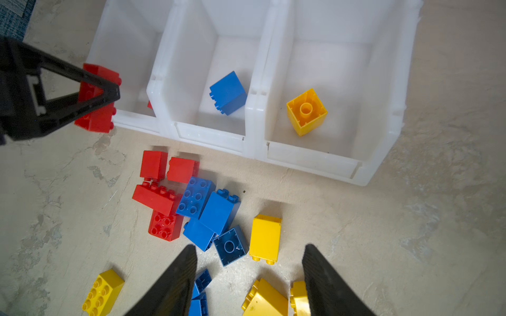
### Moving the yellow lego at pixel [102, 295] away from the photo's centre by pushing: which side is the pusher on, left or right?
[A] left
[B] right
B

### After mirroring the image left-to-right, on which side of the gripper, right or left, would the yellow lego at pixel [102, 295] sit?
[A] left
[B] right
B

